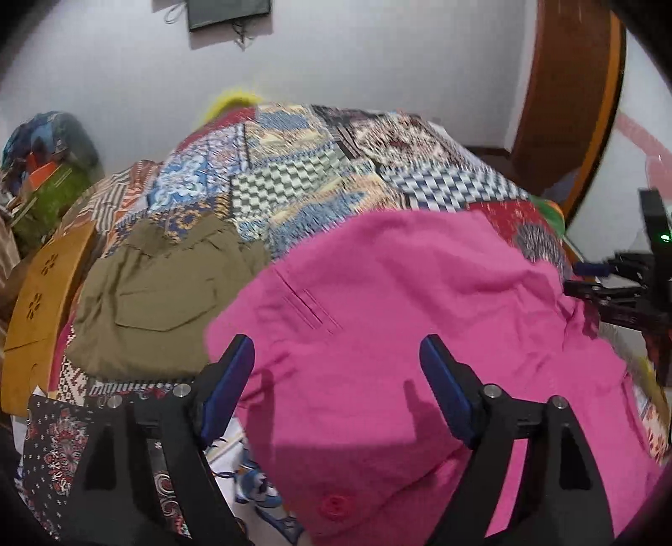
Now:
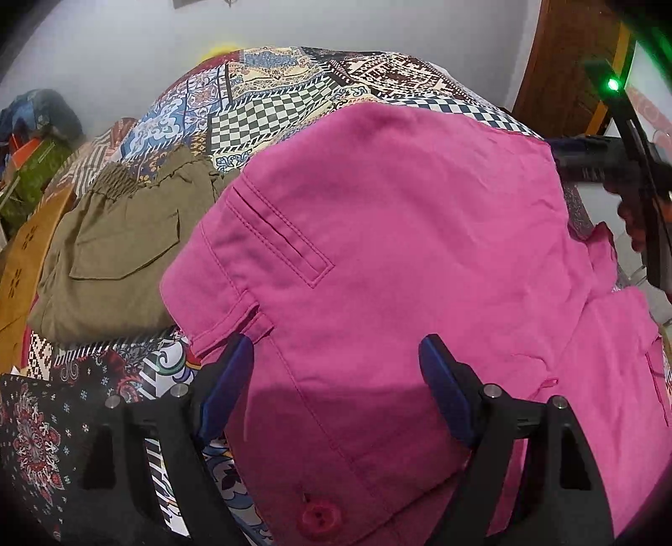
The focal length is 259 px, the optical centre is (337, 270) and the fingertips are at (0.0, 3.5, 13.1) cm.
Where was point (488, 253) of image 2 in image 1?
[468, 324]
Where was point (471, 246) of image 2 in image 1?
[455, 320]
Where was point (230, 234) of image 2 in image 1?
[270, 303]
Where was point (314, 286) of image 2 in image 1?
[329, 343]
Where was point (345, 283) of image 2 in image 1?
[353, 342]
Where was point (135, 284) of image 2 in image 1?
[180, 337]
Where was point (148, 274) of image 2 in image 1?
[191, 330]
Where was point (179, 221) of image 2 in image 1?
[215, 286]
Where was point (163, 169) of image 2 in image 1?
[193, 231]
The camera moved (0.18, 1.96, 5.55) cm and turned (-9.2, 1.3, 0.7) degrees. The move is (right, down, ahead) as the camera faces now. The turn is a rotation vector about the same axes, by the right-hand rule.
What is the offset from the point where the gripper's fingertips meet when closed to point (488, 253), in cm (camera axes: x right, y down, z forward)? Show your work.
In image 1: (468, 324)
Lens distortion: too large to triangulate
Depth ≈ 12.1 cm
Right of the camera ≈ 8.1 cm
Down from the camera ≈ -0.9 cm
Offset = (right, down, depth) - fingertips = (8.1, -0.9, 12.1) - (0.0, 3.5, 13.1) = (8.1, -4.4, -1.0) cm
Would the fingertips close on that exact spot? no
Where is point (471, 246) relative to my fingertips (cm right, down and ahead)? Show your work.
In image 1: (455, 320)
Lens distortion: too large to triangulate
Depth ≈ 12.2 cm
Right of the camera ≈ 7.0 cm
Down from the camera ≈ -1.3 cm
Offset = (right, down, depth) - fingertips = (7.0, -1.3, 12.2) - (0.0, 3.5, 13.1) = (7.0, -4.8, -0.9) cm
Would the fingertips close on that exact spot? no
